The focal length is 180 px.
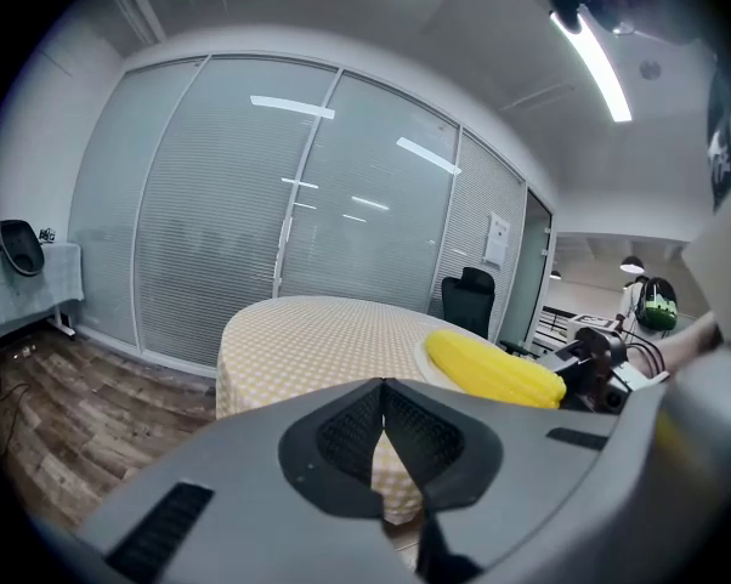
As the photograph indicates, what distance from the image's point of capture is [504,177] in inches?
53.41

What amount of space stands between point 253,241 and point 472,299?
1.506 m

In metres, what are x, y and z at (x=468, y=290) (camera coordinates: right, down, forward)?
(0.746, -0.008, 1.222)

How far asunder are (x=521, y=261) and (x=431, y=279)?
5.687ft

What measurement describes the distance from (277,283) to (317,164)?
0.756m

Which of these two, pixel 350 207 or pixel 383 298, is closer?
pixel 350 207

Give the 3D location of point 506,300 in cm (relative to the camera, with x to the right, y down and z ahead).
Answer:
(149.0, 9.2, 163.1)

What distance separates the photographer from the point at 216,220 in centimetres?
86.0

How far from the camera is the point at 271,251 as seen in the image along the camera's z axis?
996 mm

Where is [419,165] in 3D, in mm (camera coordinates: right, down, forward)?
(379, -909, 1126)

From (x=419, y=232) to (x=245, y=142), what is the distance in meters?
1.267

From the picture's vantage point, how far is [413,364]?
416 millimetres

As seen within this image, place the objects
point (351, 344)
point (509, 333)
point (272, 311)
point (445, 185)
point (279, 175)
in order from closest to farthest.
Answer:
point (351, 344) < point (272, 311) < point (279, 175) < point (445, 185) < point (509, 333)

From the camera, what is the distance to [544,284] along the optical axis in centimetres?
188.3

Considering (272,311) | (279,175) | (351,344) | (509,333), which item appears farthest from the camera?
(509,333)

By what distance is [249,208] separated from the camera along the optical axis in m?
0.907

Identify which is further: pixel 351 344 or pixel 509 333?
pixel 509 333

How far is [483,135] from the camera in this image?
1.203m

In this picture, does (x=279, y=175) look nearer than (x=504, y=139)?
Yes

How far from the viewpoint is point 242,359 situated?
0.295 metres

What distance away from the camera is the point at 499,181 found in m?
1.345

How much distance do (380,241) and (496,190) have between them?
1.294m

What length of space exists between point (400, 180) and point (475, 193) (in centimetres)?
72.3
